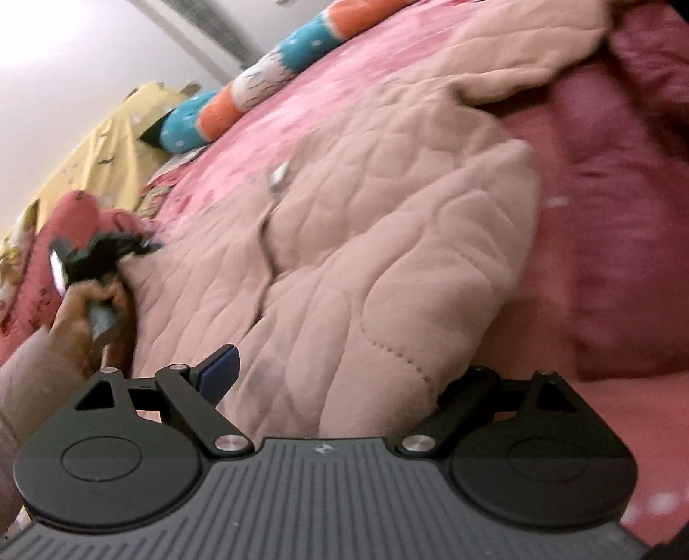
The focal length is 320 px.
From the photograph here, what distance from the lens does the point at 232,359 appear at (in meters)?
0.123

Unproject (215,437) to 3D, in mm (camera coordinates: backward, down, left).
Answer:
(-61, 32, 28)

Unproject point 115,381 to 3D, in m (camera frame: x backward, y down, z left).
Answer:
(-0.073, 0.026, 0.065)

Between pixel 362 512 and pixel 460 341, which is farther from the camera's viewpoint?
pixel 460 341

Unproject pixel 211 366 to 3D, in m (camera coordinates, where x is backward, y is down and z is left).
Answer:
(-0.106, 0.028, 0.047)

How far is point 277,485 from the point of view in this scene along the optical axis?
4.8 centimetres

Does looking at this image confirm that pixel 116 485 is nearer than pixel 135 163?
Yes

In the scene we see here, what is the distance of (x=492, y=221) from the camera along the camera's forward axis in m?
0.098

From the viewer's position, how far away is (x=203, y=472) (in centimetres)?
4.9

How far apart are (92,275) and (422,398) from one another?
1.452 feet

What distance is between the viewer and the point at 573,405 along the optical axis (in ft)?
0.211

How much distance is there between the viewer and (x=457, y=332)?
0.281 ft

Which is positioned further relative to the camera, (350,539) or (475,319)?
(475,319)

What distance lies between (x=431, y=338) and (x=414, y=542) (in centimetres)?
5.5

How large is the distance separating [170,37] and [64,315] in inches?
101.17

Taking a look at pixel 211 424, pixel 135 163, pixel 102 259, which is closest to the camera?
pixel 211 424

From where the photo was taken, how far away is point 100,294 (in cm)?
32.2

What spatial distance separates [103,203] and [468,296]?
60.11 inches

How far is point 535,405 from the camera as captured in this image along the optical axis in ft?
0.222

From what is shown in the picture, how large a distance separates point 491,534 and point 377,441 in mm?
31

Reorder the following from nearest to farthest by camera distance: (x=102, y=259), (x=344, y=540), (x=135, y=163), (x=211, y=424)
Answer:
(x=344, y=540)
(x=211, y=424)
(x=102, y=259)
(x=135, y=163)

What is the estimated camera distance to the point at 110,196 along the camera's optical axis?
3.699 ft
